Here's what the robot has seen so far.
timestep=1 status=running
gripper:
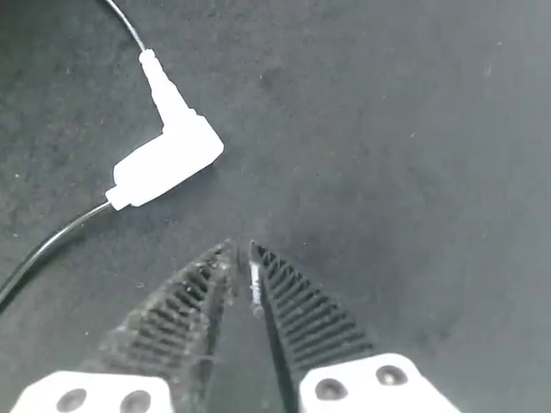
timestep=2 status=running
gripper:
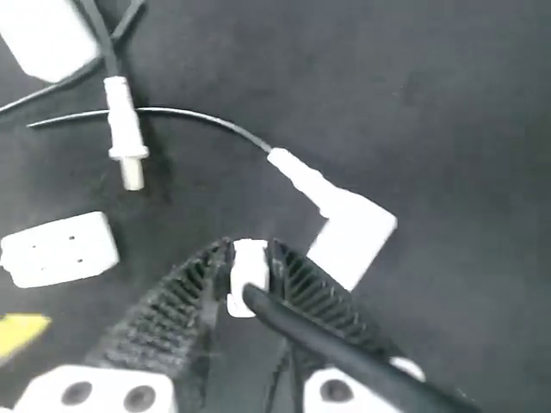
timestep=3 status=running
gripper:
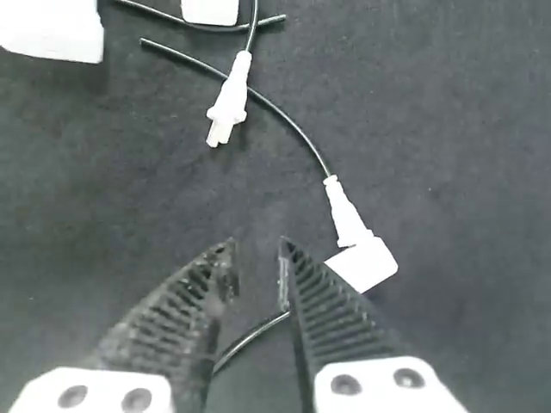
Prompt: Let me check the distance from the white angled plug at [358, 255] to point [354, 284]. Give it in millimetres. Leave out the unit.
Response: 15

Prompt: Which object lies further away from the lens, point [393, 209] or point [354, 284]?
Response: point [393, 209]

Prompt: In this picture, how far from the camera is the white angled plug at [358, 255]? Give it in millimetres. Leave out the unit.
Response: 195

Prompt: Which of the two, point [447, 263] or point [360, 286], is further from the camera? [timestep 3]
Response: point [447, 263]

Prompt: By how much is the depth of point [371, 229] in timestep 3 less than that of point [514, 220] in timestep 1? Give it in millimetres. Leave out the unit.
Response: 80

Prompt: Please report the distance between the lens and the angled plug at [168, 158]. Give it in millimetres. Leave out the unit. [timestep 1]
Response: 173

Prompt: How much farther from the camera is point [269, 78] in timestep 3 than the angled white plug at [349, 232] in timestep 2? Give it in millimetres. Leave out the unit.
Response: 54

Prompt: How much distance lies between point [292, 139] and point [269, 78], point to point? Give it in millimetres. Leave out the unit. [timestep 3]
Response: 37

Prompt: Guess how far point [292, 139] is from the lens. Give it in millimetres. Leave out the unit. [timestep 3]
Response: 221

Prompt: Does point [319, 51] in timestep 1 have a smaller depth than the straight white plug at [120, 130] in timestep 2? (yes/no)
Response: no

